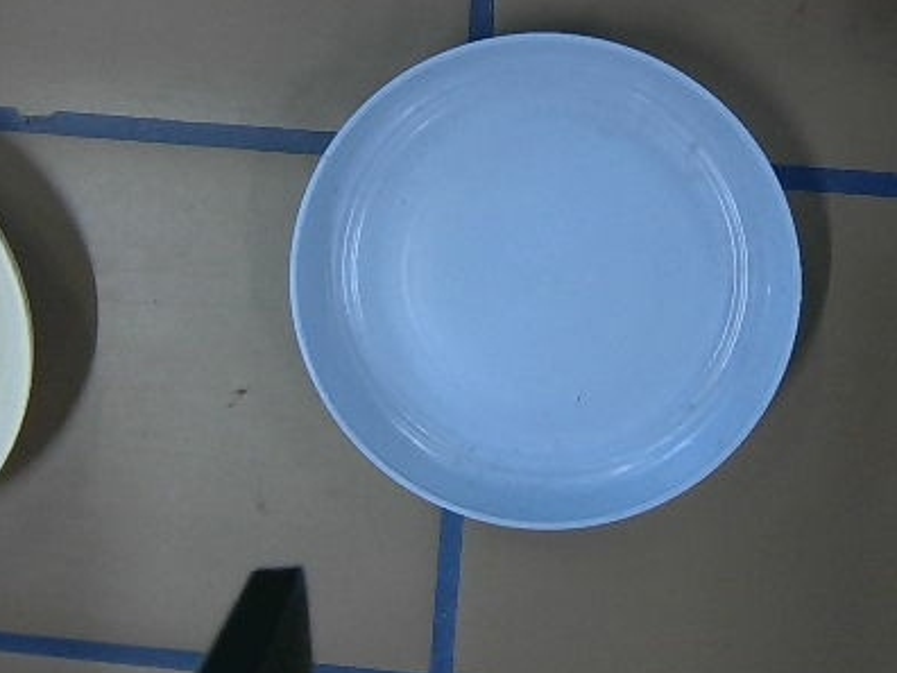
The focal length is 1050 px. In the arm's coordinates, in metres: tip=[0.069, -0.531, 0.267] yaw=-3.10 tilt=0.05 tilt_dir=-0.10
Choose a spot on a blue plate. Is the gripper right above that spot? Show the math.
Blue plate: pixel (544, 259)
Spot straight below the gripper: (605, 278)
Error right in the picture ≈ -0.026 m
Error up in the picture ≈ 0.008 m
Picture right, in the arm's axes = (cos(yaw), sin(yaw)) = (cos(-3.10), sin(-3.10)) = (-0.999, -0.042)
Picture up, in the arm's axes = (-sin(yaw), cos(yaw)) = (0.042, -0.999)
Move = error right · picture right + error up · picture up = -0.026 · (-0.999, -0.042) + 0.008 · (0.042, -0.999) = (0.026, -0.007) m
Goal = tip + move = (0.069, -0.531) + (0.026, -0.007) = (0.095, -0.538) m
Length of the move = √(0.026² + (-0.007)²) = 0.027 m
Lined up (within 0.02 m)? 0.027 ≥ 0.02, so no
